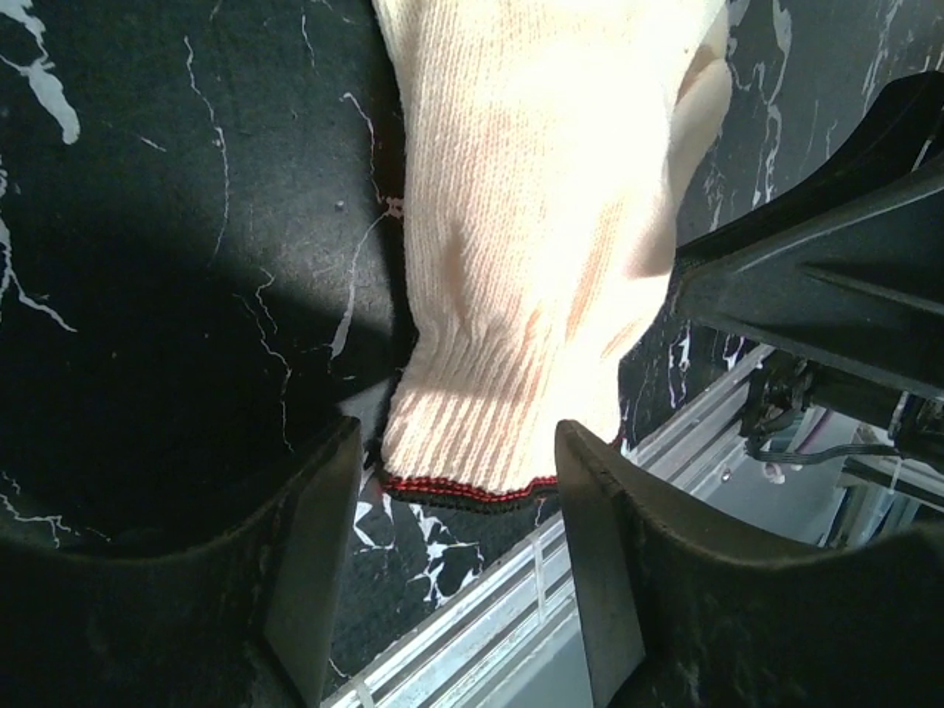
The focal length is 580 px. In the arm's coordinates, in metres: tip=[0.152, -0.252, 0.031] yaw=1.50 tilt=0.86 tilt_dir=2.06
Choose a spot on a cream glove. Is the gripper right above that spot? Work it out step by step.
Cream glove: pixel (565, 118)
Going straight down, the gripper lands at: (430, 415)
Error right in the image ≈ 0.030 m
Error up in the image ≈ 0.074 m
Image right, in the arm's axes = (cos(yaw), sin(yaw)) = (cos(1.50), sin(1.50)) = (0.071, 0.997)
Image up, in the arm's axes = (-sin(yaw), cos(yaw)) = (-0.997, 0.071)
Move = error right * image right + error up * image up = 0.030 * (0.071, 0.997) + 0.074 * (-0.997, 0.071) = (-0.072, 0.035) m
New position = tip + move = (0.152, -0.252) + (-0.072, 0.035) = (0.080, -0.217) m
Length of the move = sqrt((-0.072)^2 + 0.035^2) = 0.080 m
Lined up (within 0.02 m)? 0.080 >= 0.02, so no
